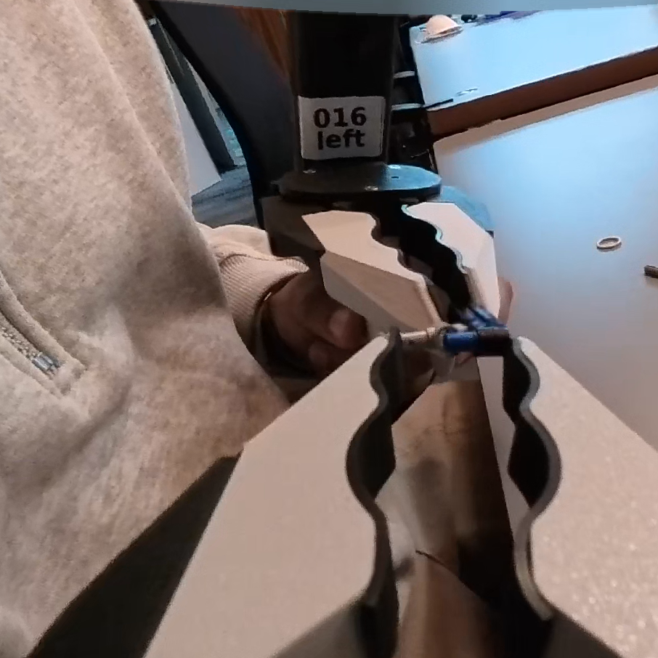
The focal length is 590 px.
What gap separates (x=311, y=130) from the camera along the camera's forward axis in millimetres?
285

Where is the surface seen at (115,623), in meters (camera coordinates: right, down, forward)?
(-0.024, 0.035, 0.072)

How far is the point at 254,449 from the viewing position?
98 mm

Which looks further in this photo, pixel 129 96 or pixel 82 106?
pixel 129 96

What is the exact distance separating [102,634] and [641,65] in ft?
2.929

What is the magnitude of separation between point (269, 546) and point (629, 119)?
675mm

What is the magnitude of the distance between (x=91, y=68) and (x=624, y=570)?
0.859 feet

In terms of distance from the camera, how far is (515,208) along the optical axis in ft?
1.619

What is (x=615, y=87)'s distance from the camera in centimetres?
74.4

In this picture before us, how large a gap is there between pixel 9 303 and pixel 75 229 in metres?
0.045

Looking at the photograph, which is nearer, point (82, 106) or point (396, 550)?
point (396, 550)

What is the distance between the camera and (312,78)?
268mm

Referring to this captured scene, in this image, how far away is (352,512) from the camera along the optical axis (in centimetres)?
8.2

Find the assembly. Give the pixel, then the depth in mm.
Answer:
(460, 339), 150 mm

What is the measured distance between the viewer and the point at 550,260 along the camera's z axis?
0.391 m

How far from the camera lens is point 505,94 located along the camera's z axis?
2.584ft

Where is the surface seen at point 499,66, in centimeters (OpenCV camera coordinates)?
(28.7, -42.5, 97.0)
